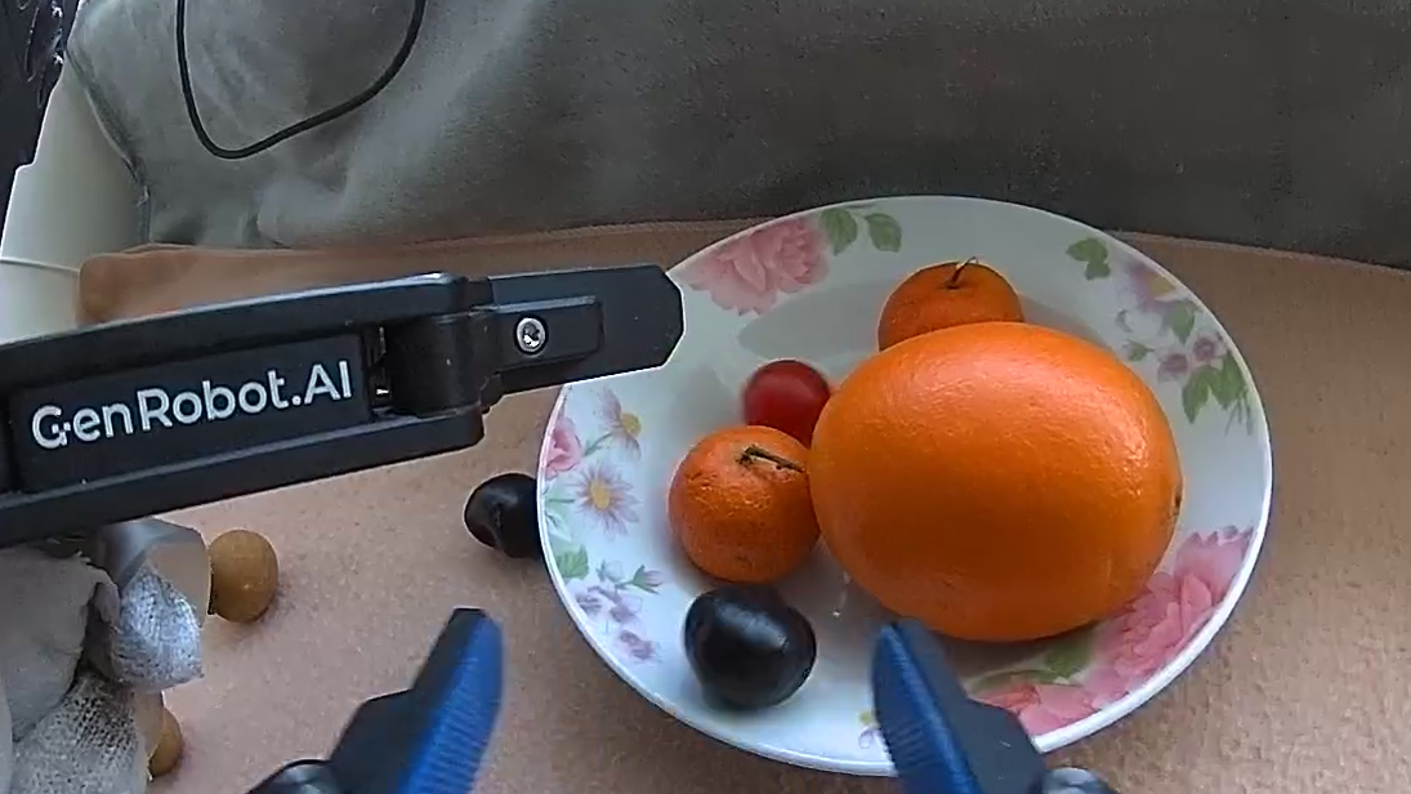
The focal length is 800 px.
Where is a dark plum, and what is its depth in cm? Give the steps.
Position in the image: (749, 647)
Edge pixels: (684, 649), (816, 649)
Size in the image = 816 - 684 = 132 px
Actual size ≈ 2.5 cm
Distance = focal length · actual size / size in the image = 800 · 2.5 / 132 = 15.2 cm
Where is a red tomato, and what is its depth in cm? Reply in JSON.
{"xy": [785, 393], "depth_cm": 20.2}
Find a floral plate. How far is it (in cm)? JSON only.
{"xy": [1224, 438], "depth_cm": 15.2}
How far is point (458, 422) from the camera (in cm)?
8.2
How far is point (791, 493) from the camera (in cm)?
17.3
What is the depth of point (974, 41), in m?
0.20
